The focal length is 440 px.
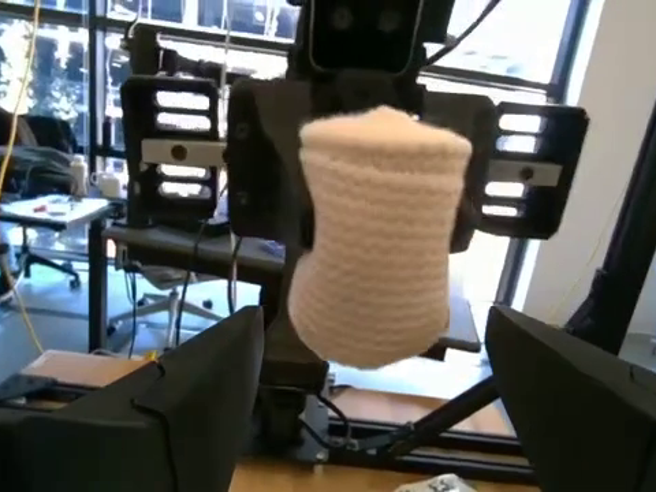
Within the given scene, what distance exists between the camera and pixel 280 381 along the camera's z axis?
53.0 cm

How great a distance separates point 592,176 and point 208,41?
263.6 centimetres

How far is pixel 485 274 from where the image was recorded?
3.445 m

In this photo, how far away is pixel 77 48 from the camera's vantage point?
2874mm

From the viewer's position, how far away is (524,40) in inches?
113.15

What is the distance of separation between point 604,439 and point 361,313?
0.062 metres

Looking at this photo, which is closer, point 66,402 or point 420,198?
point 420,198

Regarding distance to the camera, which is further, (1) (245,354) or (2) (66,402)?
(2) (66,402)

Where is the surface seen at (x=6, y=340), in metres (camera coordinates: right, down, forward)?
(-1.669, 0.492, 2.242)

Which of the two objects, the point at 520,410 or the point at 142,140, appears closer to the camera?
the point at 520,410

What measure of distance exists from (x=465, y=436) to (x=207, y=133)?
613 millimetres

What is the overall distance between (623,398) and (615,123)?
3327mm

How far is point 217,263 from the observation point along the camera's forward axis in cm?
86.5

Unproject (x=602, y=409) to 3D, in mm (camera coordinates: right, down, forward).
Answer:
(41, 24, 66)

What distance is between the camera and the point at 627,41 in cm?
265.7

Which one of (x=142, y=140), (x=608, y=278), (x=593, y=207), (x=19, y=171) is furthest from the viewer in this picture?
(x=593, y=207)

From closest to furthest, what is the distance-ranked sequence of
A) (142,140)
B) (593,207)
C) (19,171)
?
(142,140) < (19,171) < (593,207)

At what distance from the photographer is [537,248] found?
3169 millimetres

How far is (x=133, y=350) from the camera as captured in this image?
7.781 ft

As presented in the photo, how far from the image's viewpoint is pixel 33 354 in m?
2.163

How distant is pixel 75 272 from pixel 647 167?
3.353 m

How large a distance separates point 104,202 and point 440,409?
5.955ft

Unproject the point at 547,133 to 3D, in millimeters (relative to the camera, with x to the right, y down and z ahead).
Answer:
(89, -46, 181)
